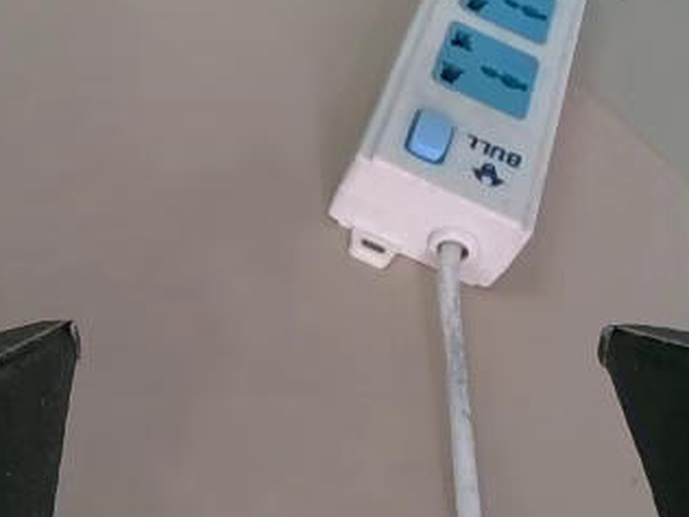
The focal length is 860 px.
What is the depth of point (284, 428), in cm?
24.8
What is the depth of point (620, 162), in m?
0.350
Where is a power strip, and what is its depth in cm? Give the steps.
Location: (448, 166)
Edge pixels: (398, 58), (555, 128)
Span in pixels = sqrt((555 - 398)^2 + (128 - 58)^2) = 172 px
Physical span: about 5.6 cm
Distance = focal length * physical span / span in pixels = 860 * 5.6 / 172 = 28.0 cm
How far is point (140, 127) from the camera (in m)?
0.291
